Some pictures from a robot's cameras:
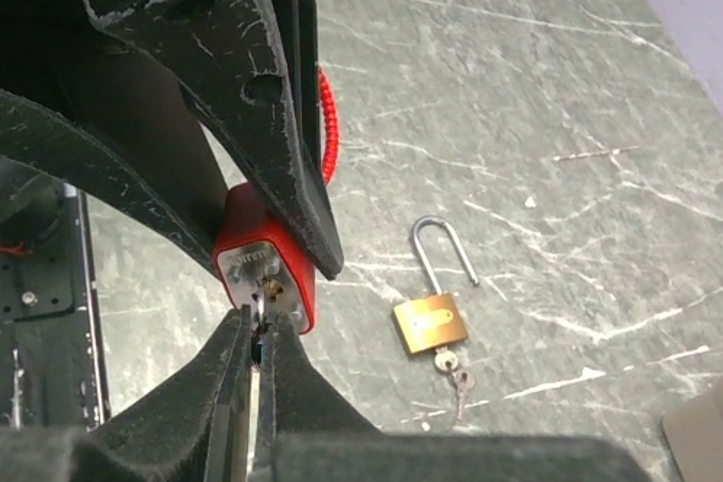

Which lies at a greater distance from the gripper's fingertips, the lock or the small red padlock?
lock
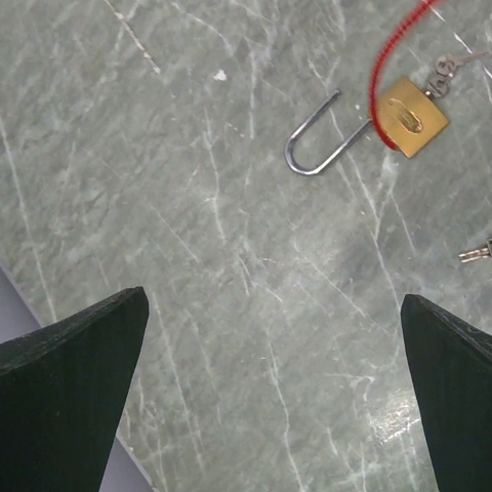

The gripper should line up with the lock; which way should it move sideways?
right
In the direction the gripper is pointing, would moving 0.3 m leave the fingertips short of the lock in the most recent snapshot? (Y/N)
N.
